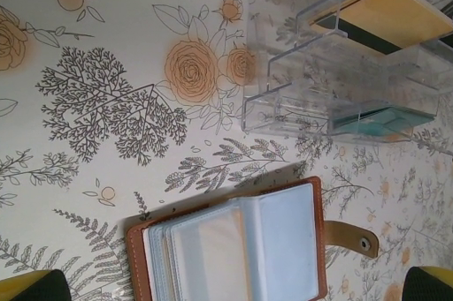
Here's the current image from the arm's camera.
> What's the minimum gripper opening that fits around the brown strap, in cm?
2.0
> depth from camera for the brown strap
Measure in cm.
27.0
> Work out how far the brown strap at x=351, y=239 is from the teal cards at x=380, y=116. Measure in cm.
10.5
